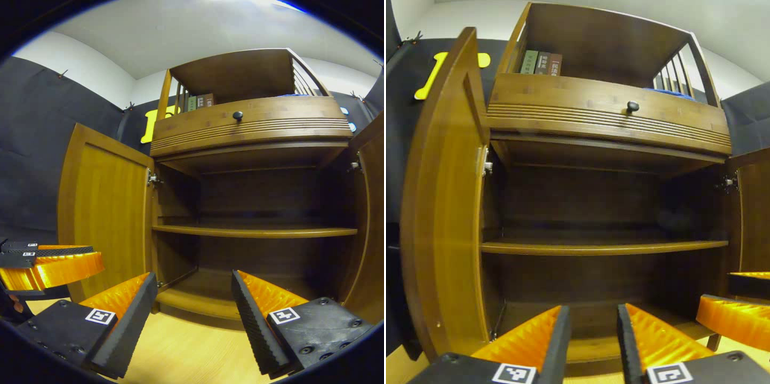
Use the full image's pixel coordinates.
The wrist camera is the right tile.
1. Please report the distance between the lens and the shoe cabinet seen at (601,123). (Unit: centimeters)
41.7
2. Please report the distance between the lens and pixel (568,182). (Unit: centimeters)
71.6
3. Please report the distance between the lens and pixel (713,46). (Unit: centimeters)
165.2
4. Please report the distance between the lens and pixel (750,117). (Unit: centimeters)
107.2
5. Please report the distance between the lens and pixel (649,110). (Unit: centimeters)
44.1
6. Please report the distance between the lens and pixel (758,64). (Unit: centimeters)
168.4
